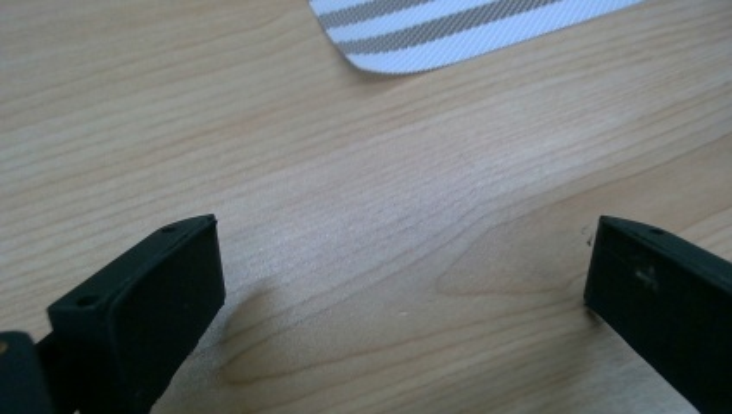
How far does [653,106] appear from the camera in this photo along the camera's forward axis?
5.16 inches

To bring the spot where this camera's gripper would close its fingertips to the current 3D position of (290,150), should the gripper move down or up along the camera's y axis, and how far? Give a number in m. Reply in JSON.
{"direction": "up", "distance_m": 0.027}

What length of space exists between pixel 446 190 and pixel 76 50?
162mm

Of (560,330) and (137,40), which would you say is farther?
(137,40)

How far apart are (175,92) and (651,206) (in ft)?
0.551

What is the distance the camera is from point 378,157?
4.90 inches

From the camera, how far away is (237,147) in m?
0.129

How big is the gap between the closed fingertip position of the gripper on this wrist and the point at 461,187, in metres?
0.025

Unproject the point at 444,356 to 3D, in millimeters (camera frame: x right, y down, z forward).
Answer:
(20, 38, 95)

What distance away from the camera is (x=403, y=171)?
12.2cm

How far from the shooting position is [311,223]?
0.114 metres

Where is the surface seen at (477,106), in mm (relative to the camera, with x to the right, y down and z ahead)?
(39, -36, 133)

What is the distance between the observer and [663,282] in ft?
0.219

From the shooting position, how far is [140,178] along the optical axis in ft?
0.409

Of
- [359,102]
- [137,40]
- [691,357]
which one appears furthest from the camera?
[137,40]

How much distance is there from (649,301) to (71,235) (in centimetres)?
15.2

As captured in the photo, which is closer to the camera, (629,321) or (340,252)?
(629,321)

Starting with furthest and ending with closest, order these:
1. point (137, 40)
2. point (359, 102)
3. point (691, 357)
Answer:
point (137, 40) > point (359, 102) > point (691, 357)

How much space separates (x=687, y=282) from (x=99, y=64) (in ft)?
0.648

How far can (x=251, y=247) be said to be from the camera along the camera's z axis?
4.39 inches

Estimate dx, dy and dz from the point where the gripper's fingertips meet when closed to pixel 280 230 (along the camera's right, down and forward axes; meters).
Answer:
(-0.036, -0.001, 0.000)

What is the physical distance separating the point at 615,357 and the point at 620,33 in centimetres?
12.6

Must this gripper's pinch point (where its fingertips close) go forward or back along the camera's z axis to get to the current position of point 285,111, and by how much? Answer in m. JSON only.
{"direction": "forward", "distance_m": 0.022}

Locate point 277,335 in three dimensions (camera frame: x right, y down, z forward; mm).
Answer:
(-24, 34, 99)

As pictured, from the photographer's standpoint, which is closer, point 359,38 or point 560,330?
point 560,330

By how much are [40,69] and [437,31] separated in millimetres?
161

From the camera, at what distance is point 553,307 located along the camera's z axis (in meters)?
0.100
